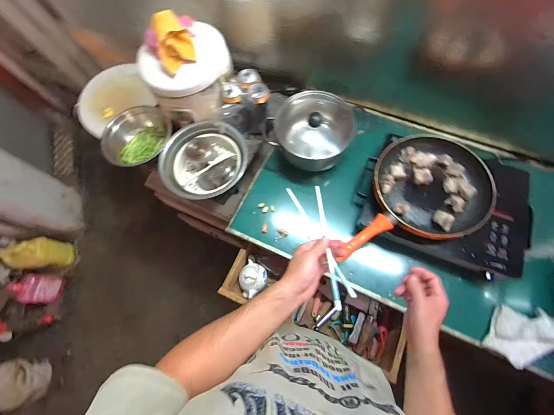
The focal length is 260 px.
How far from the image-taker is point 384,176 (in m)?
0.72

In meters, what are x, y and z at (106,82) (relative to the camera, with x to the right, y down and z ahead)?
(-0.701, -0.516, 1.062)

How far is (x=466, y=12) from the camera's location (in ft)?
2.58

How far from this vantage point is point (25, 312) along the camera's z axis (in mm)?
1452

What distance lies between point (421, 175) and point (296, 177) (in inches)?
14.75

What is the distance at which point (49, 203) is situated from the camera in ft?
4.80

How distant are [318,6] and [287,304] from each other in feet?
3.03

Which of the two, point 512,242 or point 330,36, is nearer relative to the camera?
point 512,242

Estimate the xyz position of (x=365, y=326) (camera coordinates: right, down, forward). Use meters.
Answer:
(0.263, 0.353, 0.761)

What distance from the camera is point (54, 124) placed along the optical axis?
188.9 centimetres

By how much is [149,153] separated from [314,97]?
58.1cm

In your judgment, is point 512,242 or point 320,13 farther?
point 320,13

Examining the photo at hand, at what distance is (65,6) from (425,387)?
176.0 cm

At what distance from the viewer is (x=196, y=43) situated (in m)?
0.70

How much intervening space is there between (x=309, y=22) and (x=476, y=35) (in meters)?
0.52

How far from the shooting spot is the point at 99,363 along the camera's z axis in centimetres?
148.6

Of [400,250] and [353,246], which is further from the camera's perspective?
[400,250]

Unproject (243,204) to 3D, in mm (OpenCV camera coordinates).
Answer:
(-106, -11, 813)

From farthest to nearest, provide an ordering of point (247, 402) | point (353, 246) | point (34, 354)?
1. point (34, 354)
2. point (353, 246)
3. point (247, 402)

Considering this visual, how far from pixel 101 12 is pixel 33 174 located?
87.9 centimetres

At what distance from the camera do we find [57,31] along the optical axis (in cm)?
126.8

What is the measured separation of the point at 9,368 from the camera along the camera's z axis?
1.38 metres

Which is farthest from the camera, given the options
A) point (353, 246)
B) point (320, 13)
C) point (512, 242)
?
point (320, 13)
